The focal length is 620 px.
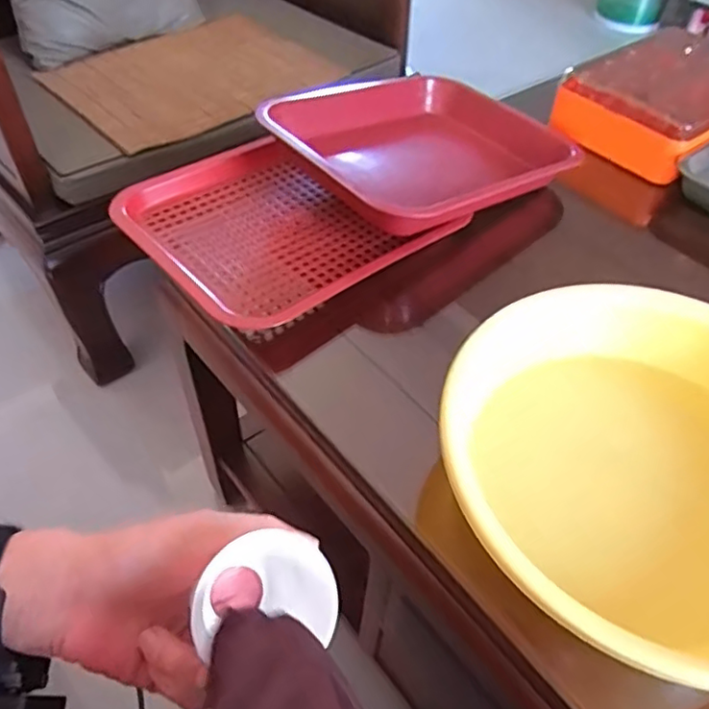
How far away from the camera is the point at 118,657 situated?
1.036ft

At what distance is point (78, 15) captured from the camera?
1.06 m

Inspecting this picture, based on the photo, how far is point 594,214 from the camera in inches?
31.88

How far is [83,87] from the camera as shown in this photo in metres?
1.02

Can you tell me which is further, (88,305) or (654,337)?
(88,305)

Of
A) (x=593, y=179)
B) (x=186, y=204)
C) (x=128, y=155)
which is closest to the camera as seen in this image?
(x=186, y=204)

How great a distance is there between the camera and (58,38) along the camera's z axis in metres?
1.06

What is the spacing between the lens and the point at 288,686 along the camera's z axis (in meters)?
0.23

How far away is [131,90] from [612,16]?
188.4cm

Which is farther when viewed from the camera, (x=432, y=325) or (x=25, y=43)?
(x=25, y=43)

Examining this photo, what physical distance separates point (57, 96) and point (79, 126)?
0.10 m

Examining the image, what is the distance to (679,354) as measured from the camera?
0.49 metres

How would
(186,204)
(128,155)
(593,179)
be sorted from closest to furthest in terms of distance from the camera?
1. (186,204)
2. (593,179)
3. (128,155)

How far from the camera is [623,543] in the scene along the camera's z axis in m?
0.47

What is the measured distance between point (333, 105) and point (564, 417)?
1.499 ft

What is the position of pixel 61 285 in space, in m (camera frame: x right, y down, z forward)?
(-0.476, -0.111, 1.004)

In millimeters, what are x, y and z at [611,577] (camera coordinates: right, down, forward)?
(191, 166, 460)

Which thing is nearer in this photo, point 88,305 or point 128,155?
point 128,155

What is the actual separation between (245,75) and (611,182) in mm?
663

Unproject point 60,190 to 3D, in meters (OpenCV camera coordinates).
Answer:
(-0.424, -0.236, 0.893)

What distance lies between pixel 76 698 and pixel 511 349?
842mm

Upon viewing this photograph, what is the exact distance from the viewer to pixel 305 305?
560mm

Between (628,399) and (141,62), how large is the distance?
1.00 metres
